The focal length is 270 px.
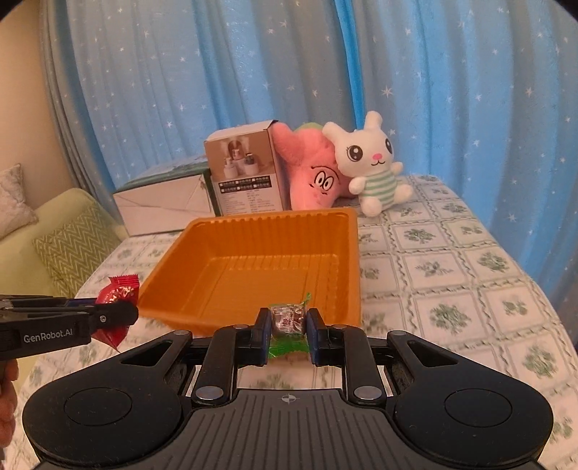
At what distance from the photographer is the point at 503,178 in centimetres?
57.6

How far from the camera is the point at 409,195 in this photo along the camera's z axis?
1.530 feet

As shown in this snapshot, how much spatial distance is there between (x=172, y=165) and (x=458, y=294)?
678 millimetres

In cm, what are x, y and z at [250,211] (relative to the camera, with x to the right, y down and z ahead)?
(-7.8, -8.2, 56.2)

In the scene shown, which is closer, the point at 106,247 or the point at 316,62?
the point at 316,62

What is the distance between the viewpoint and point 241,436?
0.04 m

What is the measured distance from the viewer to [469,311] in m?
0.27

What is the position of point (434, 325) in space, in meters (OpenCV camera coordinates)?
(0.170, 0.088, 0.275)

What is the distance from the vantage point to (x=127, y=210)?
574 mm

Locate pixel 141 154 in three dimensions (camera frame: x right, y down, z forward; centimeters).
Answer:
(-64.4, -42.1, 100.9)

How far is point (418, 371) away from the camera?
0.06 meters

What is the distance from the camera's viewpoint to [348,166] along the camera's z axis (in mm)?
461

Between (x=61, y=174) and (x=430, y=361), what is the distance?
1.86 metres

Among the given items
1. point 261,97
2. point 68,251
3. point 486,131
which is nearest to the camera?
point 486,131

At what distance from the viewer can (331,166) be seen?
49.9 cm

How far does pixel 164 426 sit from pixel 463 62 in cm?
80.7

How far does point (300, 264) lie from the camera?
1.336 ft

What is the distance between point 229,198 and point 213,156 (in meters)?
0.10

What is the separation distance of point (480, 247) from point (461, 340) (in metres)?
0.19

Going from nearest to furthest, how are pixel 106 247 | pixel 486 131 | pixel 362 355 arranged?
pixel 362 355
pixel 486 131
pixel 106 247

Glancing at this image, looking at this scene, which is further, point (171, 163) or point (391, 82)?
point (171, 163)

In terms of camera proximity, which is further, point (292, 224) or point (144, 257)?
point (144, 257)

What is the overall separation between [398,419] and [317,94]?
68.2 cm
